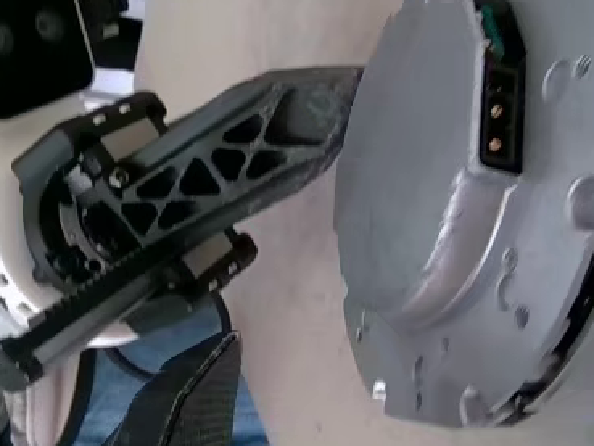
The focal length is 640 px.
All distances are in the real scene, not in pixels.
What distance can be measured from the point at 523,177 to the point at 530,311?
0.017m

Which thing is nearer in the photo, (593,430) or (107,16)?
(593,430)

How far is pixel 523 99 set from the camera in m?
0.079

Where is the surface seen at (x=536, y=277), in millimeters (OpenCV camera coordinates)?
(29, 7, 73)

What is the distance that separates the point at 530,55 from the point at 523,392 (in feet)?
0.140

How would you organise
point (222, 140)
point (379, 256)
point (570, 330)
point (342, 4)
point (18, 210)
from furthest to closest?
point (342, 4) > point (18, 210) > point (222, 140) > point (379, 256) > point (570, 330)

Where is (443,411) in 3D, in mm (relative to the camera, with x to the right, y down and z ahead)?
(20, 25, 82)

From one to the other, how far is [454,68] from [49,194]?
4.44 inches

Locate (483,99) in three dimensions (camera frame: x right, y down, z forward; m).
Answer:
(0.023, -0.015, 0.078)

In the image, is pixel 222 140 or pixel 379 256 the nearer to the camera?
pixel 379 256

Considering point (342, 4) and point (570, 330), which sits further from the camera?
point (342, 4)

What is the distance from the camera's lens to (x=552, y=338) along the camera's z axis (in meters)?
0.071

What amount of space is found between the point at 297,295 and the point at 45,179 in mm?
96

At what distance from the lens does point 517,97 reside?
7.9 centimetres

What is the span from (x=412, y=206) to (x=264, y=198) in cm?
5.1

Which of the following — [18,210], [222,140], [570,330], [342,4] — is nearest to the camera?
[570,330]

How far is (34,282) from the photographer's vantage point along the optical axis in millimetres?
171

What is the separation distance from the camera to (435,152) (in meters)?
0.086

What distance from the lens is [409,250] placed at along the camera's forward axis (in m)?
0.091

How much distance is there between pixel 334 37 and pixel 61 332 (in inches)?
5.33

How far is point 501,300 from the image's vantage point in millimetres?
79

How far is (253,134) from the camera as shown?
0.133 metres

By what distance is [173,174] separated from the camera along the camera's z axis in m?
0.143
